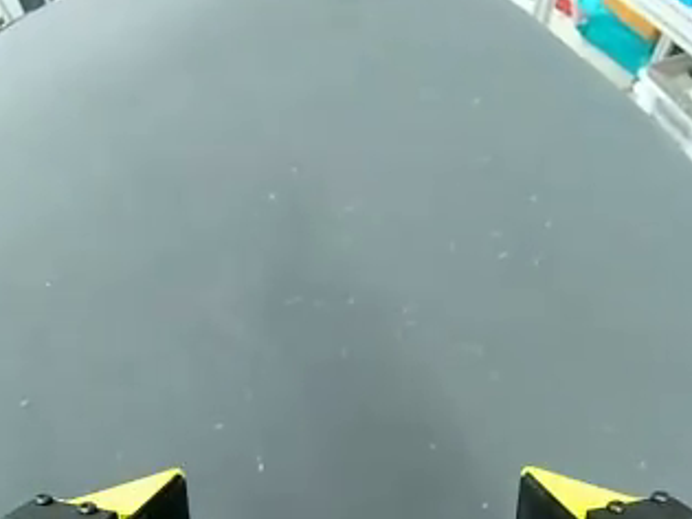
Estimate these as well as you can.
**Question:** Work out how far pixel 161,179 is from the camera's viewpoint. Give it in centimetres. Tell me briefly.
**Answer:** About 32.7 cm from the camera.

**Question:** How far away from the viewer does pixel 152,454 sit (centimetres)? Tell me briefly.
**Answer:** Roughly 22.0 cm.

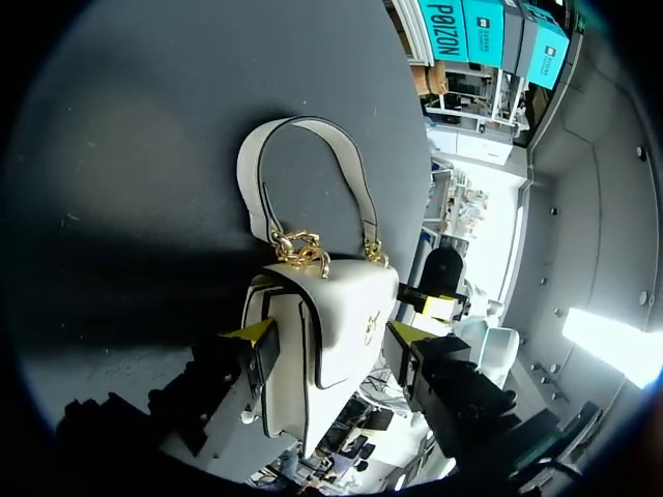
**Question:** Work out how far pixel 478,172 is from the camera's viewpoint. Give it in centimetres. Tell me briefly.
**Answer:** About 425.8 cm from the camera.

**Question:** How far away from the viewer does pixel 267,246 sit (centimetres)? Tell me briefly.
**Answer:** Roughly 12.4 cm.

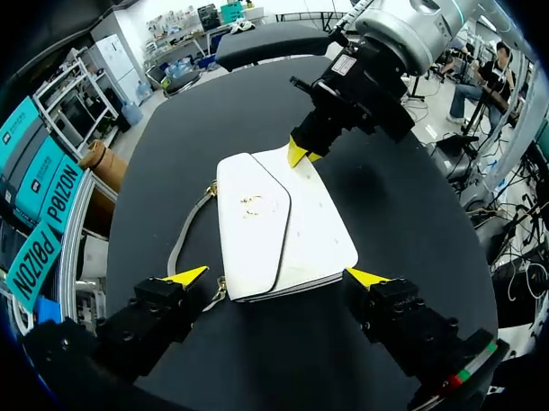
**Question:** Work out how far pixel 401,184 is from the camera's viewpoint. Give it in centimetres. Tell me briefly.
**Answer:** About 24.4 cm from the camera.

**Question:** How far away from the viewer does pixel 290,156 sit (centimetres)? Tell me briefly.
**Answer:** Roughly 24.9 cm.

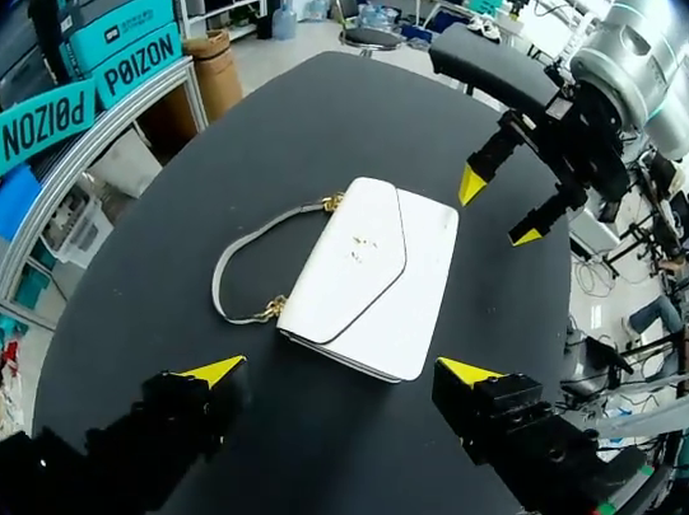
**Question:** Work out how far pixel 437,159 is from the camera's viewpoint. Give it in centimetres. Tell me briefly.
**Answer:** About 41.1 cm from the camera.

**Question:** How far away from the viewer does pixel 111,318 sit (centimetres)? Tell me briefly.
**Answer:** Roughly 24.3 cm.

